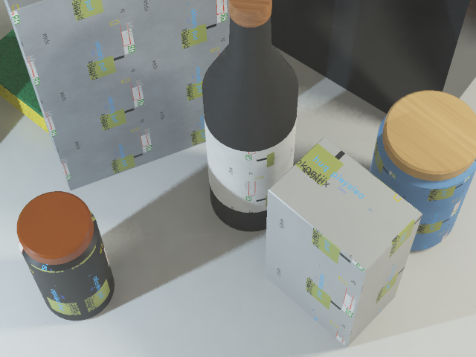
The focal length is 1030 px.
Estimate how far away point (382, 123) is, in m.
0.859
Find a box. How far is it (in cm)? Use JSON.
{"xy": [337, 239], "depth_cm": 76.4}
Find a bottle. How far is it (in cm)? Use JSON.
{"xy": [248, 117], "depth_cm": 78.6}
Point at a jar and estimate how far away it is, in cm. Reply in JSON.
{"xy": [428, 158], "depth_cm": 82.1}
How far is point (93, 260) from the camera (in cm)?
83.2
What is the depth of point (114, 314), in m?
0.919
